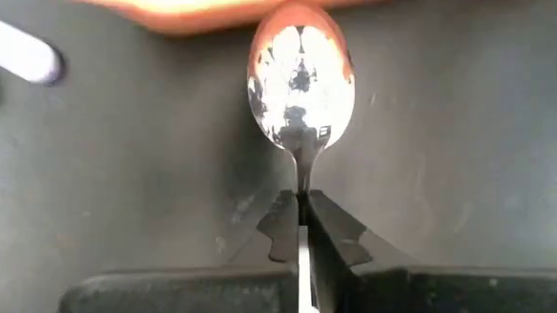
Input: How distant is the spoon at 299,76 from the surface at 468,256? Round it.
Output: Straight-line distance, the surface at 468,256 to the spoon at 299,76: 6 inches.
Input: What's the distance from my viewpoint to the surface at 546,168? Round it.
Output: From the lens, the surface at 546,168 is about 7 inches away.
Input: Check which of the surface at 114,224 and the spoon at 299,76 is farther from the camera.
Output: Comparing the surface at 114,224 with the spoon at 299,76, the object at greater depth is the surface at 114,224.
